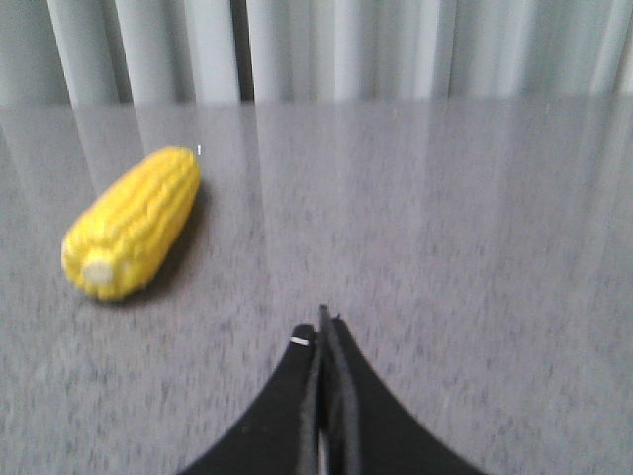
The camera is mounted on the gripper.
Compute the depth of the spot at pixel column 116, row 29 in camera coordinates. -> 660 mm, roughly.
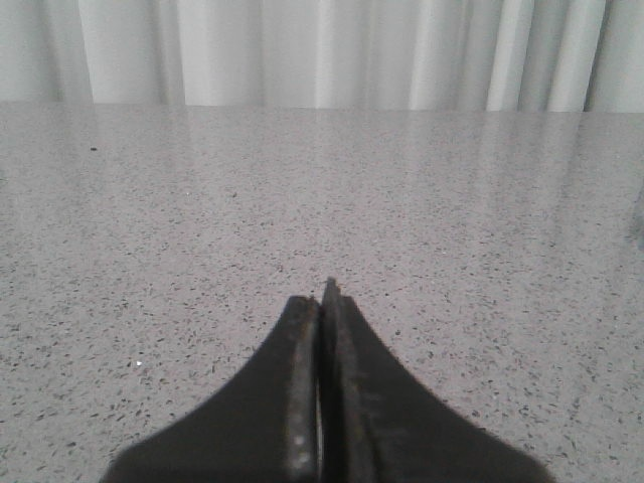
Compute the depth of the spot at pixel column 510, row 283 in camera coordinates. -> 280 mm, roughly.
